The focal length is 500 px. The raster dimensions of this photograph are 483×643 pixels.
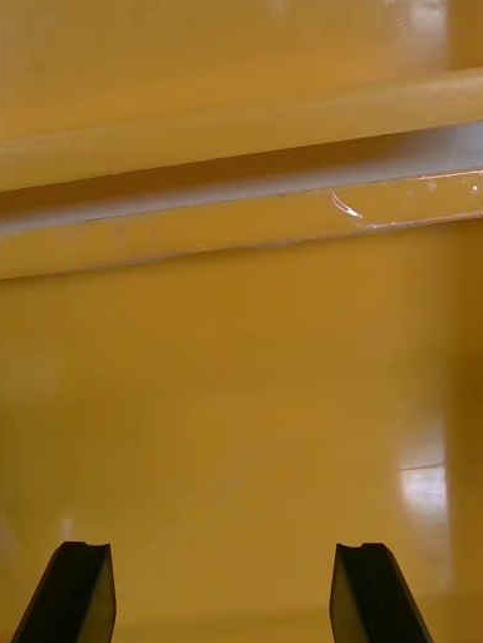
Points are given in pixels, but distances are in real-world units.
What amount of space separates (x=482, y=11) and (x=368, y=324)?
0.136 m

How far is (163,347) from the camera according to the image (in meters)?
0.238

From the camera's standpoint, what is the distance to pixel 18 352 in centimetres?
23.7

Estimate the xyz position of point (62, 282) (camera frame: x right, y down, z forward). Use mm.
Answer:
(-83, -18, 225)

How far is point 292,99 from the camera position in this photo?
0.150 m

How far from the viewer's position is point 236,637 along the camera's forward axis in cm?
30.0

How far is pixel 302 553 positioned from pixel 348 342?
128mm

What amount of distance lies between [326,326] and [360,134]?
103 mm

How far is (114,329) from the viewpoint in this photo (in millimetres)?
234

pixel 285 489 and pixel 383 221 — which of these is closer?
pixel 383 221

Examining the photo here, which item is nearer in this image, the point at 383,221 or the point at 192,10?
the point at 383,221

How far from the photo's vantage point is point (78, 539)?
273 millimetres

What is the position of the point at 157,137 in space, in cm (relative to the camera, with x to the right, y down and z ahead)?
(-2.6, -5.6, 14.9)

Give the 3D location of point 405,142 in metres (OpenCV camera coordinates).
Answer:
(0.068, -0.074, 0.205)

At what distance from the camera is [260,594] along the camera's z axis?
0.949 feet

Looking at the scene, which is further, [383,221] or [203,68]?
[203,68]

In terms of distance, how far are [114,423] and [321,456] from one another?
0.108 meters

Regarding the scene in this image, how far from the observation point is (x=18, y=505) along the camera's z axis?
265 mm

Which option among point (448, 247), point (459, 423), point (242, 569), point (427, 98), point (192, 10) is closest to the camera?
point (427, 98)

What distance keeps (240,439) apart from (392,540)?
0.109 m

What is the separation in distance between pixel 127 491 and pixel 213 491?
0.046 metres

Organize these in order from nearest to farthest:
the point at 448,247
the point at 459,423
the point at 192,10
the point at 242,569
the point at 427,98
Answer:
1. the point at 427,98
2. the point at 192,10
3. the point at 448,247
4. the point at 459,423
5. the point at 242,569

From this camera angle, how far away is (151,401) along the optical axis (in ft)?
0.810
